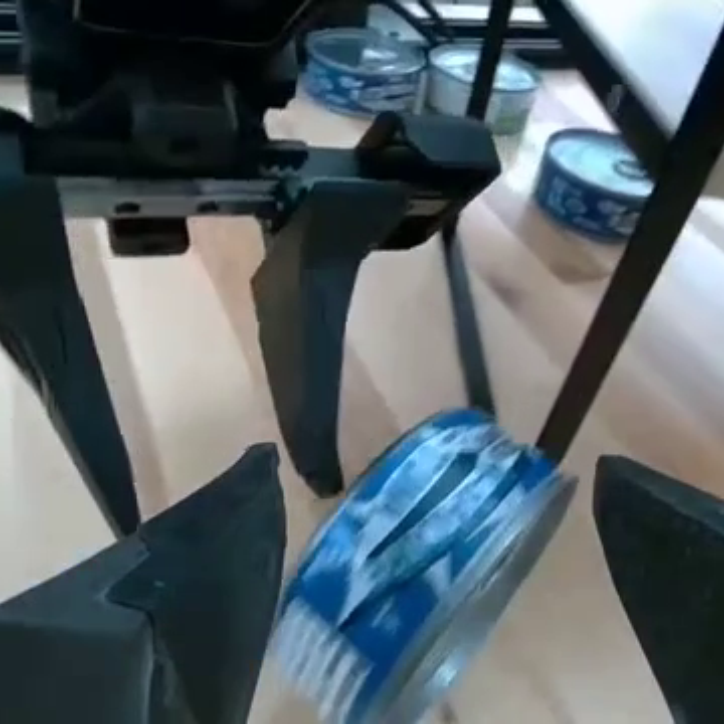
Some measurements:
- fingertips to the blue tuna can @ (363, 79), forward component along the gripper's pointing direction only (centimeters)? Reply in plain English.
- To be level with the blue tuna can @ (363, 79), the gripper must still advance 39.4 cm.
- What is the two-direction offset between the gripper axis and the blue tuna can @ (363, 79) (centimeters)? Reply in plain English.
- Aligning the claw with the blue tuna can @ (363, 79) in gripper coordinates takes 2.9 cm to the left and 8.4 cm up.
